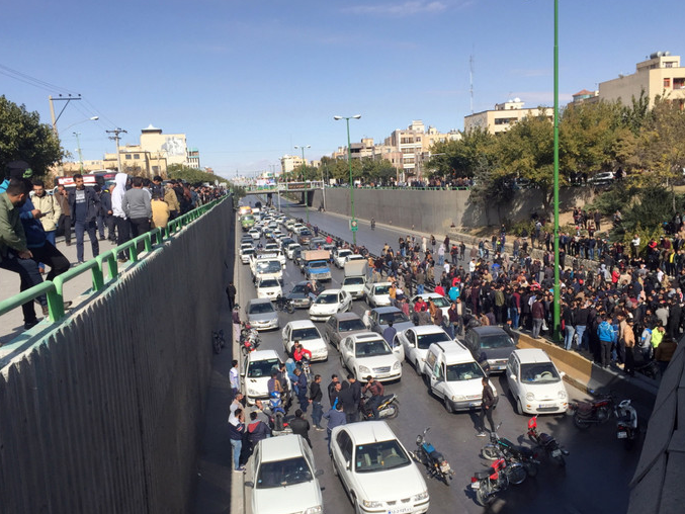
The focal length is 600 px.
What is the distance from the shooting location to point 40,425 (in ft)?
12.7

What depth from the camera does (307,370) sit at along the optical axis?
54.6ft

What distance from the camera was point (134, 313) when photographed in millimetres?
7398

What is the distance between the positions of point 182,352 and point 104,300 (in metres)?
6.80

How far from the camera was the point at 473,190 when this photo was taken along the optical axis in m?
51.1

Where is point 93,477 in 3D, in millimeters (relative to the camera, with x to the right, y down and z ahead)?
(-2035, 1801, 4914)

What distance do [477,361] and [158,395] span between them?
33.9 feet

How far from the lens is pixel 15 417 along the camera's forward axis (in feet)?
11.4

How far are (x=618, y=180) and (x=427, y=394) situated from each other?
2746cm

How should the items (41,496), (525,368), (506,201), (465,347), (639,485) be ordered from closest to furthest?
(41,496) → (639,485) → (525,368) → (465,347) → (506,201)

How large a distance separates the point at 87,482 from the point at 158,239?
7728 millimetres

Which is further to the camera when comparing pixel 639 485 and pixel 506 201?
pixel 506 201

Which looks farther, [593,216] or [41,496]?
[593,216]

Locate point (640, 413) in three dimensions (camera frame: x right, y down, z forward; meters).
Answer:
(6.89, 3.61, 13.62)

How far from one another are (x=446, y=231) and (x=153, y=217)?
46538 mm

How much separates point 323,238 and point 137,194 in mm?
43704

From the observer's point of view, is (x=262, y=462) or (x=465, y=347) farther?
(x=465, y=347)

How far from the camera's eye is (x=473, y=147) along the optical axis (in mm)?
69094

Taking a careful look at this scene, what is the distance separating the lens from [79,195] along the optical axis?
13865 mm

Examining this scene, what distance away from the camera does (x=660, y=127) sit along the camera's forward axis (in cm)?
3317

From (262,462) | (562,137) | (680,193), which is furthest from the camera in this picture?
(562,137)

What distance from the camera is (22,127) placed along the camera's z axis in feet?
87.9

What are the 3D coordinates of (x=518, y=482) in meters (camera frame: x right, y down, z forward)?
(3.24, 4.15, 10.91)
